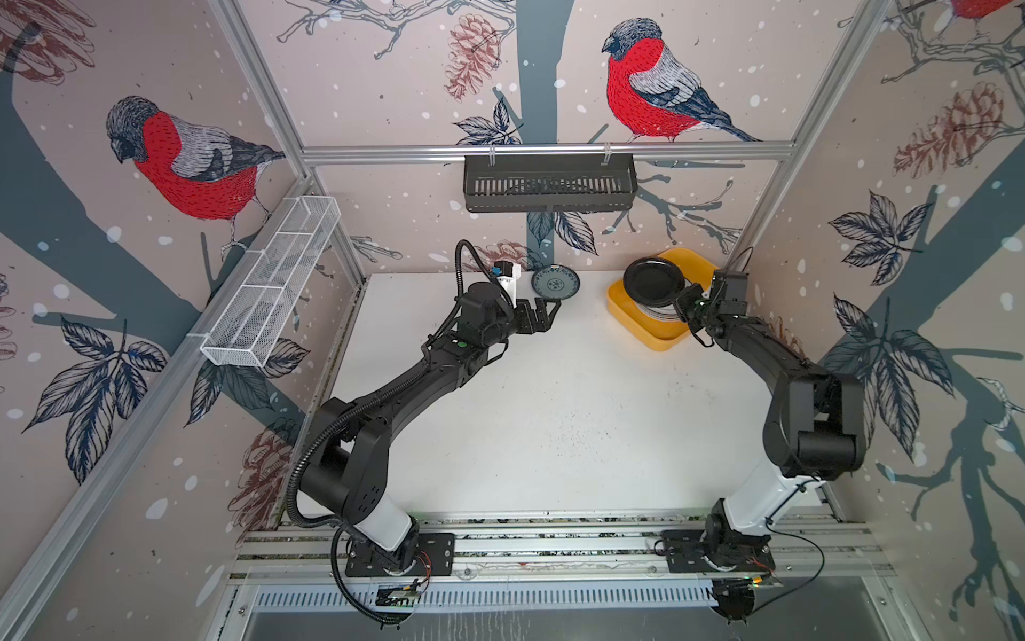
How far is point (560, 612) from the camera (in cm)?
69.0
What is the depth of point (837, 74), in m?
0.802
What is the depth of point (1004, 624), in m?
0.553
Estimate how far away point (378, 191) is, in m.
1.047
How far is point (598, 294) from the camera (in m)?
1.180
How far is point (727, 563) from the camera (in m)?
0.682
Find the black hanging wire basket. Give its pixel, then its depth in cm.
(506, 186), 107.6 cm
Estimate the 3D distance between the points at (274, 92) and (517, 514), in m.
1.031
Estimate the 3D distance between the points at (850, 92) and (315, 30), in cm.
110.7
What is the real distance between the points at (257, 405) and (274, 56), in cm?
71.9
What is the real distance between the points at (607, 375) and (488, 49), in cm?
80.2
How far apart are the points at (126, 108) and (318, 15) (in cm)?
38.2
